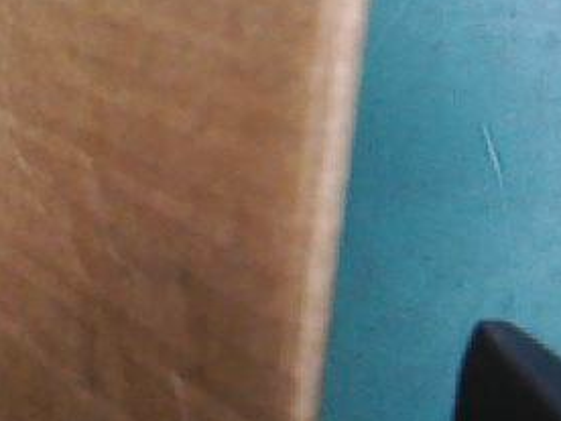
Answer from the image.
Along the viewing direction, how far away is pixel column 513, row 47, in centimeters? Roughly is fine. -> approx. 19 centimeters
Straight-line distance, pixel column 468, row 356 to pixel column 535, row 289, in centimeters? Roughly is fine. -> approx. 8 centimeters
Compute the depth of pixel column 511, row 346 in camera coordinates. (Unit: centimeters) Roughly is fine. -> approx. 12 centimeters
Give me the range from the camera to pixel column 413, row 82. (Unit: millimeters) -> approx. 188 millimeters
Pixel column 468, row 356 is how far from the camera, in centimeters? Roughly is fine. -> approx. 12 centimeters
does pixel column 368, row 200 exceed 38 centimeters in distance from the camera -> no
